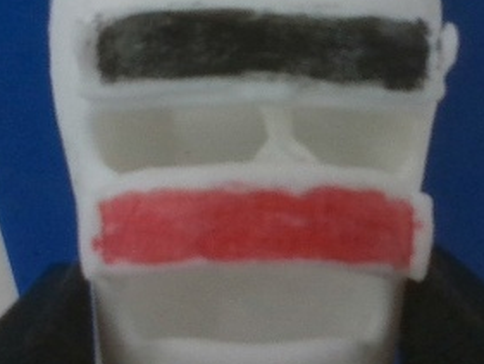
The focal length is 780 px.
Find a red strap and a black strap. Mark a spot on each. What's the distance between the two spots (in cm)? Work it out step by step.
Red strap: pixel (259, 228), depth: about 8.9 cm
Black strap: pixel (262, 47), depth: about 9.1 cm
Offset in the image plane: about 2.1 cm
Depth offset = 9.1 - 8.9 = 0.2 cm
Total distance = sqrt(offset in the image plane^2 + depth offset^2) = sqrt(2.1^2 + 0.2^2) = 2.1 cm
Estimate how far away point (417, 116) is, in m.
0.098
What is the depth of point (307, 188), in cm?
9.1
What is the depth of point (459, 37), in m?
0.132
